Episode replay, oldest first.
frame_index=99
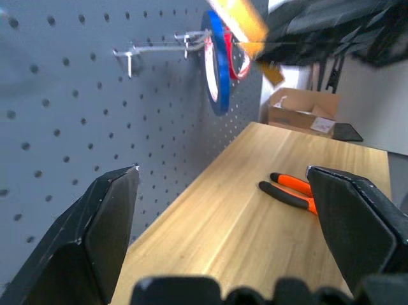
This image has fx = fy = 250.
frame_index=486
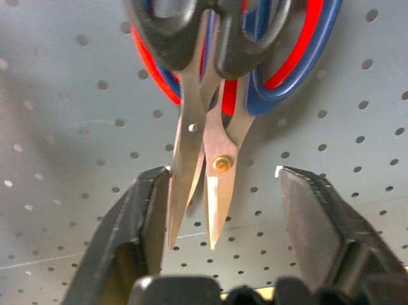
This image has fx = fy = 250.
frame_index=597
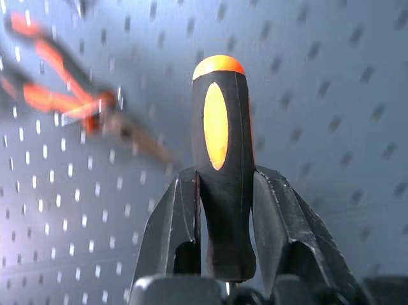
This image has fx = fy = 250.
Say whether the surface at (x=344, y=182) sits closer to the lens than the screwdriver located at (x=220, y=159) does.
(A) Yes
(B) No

B

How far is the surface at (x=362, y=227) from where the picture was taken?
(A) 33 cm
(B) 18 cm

B

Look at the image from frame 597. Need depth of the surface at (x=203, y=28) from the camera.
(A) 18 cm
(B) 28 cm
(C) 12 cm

A

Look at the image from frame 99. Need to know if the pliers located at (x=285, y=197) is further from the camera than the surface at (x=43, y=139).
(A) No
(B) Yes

B

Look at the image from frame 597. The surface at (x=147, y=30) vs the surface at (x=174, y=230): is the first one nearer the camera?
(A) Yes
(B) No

B

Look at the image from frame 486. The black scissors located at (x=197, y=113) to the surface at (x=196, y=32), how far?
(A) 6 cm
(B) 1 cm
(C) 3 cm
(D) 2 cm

C

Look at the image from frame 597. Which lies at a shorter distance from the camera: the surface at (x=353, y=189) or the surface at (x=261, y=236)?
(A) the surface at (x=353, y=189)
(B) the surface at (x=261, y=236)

B

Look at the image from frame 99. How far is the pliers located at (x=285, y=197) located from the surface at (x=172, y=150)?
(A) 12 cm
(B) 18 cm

B

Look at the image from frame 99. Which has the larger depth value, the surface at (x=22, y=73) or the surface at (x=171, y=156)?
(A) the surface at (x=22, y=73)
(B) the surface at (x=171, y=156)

B

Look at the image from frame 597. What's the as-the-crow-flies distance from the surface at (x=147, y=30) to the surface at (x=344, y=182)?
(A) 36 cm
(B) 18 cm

B

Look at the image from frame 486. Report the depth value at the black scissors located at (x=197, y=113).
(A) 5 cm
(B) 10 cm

B

